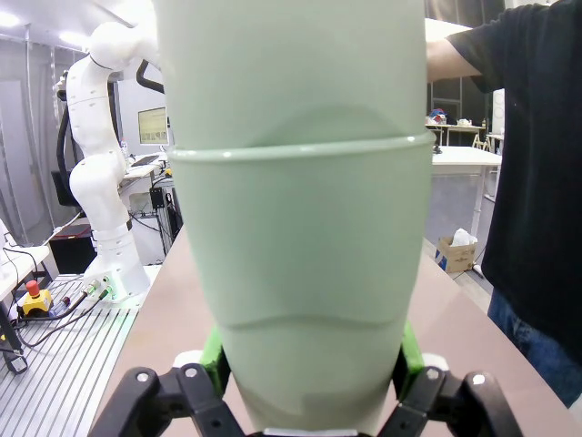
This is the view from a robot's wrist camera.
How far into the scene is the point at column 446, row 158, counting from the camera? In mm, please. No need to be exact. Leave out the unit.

1850

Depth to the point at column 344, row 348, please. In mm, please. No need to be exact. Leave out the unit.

88

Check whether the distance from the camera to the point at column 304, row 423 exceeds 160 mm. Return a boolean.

false

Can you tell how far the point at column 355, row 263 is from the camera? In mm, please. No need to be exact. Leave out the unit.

76

